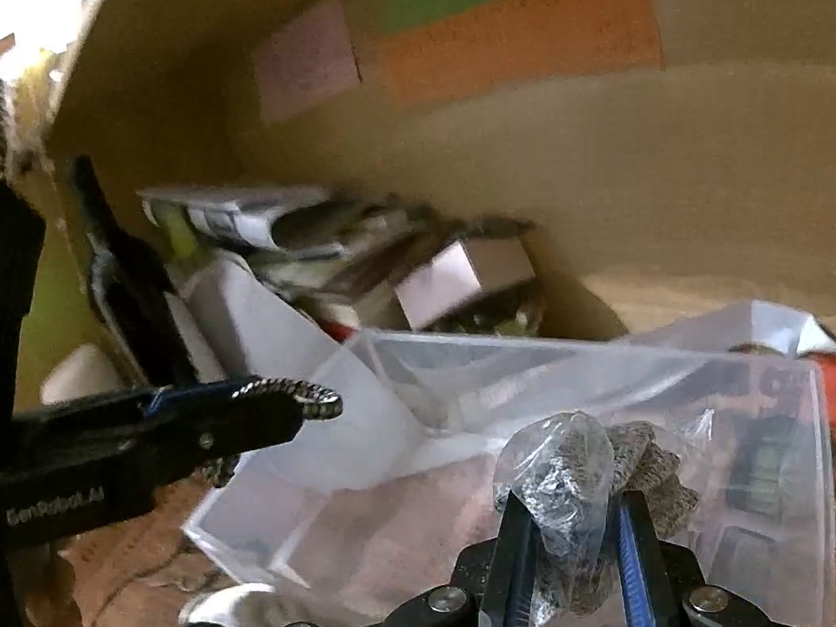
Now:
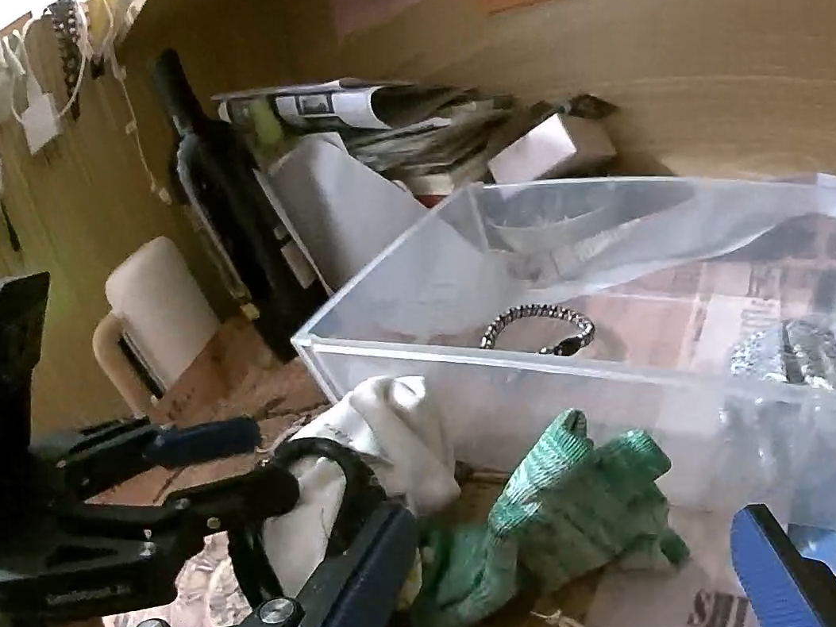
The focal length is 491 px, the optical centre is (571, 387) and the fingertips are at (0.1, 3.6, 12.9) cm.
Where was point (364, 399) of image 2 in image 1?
[241, 610]
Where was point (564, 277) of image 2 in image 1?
[468, 428]
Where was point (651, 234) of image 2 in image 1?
[561, 380]
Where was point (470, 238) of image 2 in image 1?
[375, 377]
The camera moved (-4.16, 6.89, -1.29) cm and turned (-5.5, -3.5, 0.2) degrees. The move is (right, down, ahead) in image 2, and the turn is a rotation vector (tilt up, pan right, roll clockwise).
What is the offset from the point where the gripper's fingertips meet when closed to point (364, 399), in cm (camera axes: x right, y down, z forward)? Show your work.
Match in image 1: (241, 610)
Lens distortion: too large to triangulate
Depth by eye: about 17.2 cm
Right of the camera: about -7.8 cm
Down from the camera: about 0.5 cm
Offset = (right, down, depth) - fingertips = (-7.8, 0.5, 17.2) - (0.1, 3.6, 12.9) = (-7.9, -3.1, 4.3) cm
Would closing now pinch that exact spot? no
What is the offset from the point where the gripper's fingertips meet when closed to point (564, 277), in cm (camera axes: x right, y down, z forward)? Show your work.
Match in image 1: (468, 428)
Lens distortion: small
Corrected for the turn = (468, 428) rotated by (5.5, 3.5, -0.2) degrees = (499, 381)
Shift in y = 381 - 277 = 104 px
Pixels from centre = 381 - 387 = -6 px
Depth = (focal length * move down - pixels from centre * move ahead) / shift = (491 * 6.89 - (-6) * (-1.29)) / 104 = (3382.99 - 7.74) / 104 = 3375.25 / 104 = 32.5 cm
Right of the camera = (x - centre x) * depth / focal length = (564 - 571) * 32.5 / 491 = -0.5 cm
Down from the camera = (y - centre y) * depth / focal length = (277 - 387) * 32.5 / 491 = -7.3 cm
Offset = (right, down, depth) - fingertips = (-0.5, -7.3, 32.5) - (0.1, 3.6, 12.9) = (-0.6, -10.9, 19.6) cm
Would closing now pinch that exact spot? no
